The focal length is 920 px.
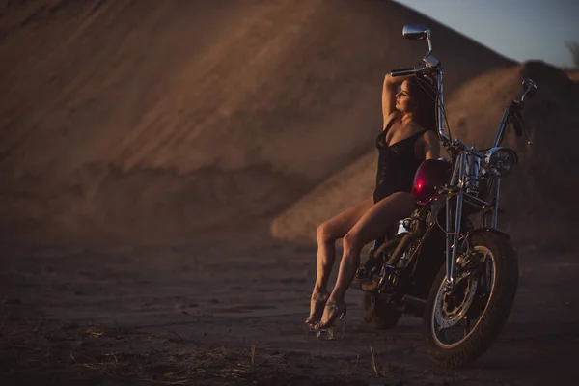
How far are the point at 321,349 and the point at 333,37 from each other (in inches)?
735

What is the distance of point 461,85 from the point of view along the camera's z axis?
20.2 metres

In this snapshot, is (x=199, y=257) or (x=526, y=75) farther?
(x=526, y=75)

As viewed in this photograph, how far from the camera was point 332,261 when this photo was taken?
231 inches

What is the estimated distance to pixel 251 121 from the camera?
69.1 ft

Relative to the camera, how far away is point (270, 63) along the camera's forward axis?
2309 cm

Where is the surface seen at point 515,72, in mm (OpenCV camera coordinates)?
(4338, -2303, 17625)

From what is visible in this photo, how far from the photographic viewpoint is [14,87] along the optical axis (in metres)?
28.3

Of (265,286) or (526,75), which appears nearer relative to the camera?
(265,286)

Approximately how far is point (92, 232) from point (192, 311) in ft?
40.4

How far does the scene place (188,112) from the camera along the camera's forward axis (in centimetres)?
2270

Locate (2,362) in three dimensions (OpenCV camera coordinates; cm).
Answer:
(-143, 85, 459)

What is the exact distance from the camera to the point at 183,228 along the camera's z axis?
1866 centimetres

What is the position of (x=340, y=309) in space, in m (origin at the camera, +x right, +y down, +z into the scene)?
(0.31, 0.70, 5.57)

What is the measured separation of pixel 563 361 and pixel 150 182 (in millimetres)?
16267

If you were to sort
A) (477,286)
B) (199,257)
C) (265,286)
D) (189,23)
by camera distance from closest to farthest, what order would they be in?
(477,286), (265,286), (199,257), (189,23)

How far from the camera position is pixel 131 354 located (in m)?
4.91

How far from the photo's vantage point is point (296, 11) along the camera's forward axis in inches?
1005

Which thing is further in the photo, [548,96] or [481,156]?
[548,96]

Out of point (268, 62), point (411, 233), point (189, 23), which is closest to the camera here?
point (411, 233)

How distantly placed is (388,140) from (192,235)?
41.0ft

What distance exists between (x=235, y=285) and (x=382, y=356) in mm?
4567

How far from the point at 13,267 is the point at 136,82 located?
1615 cm
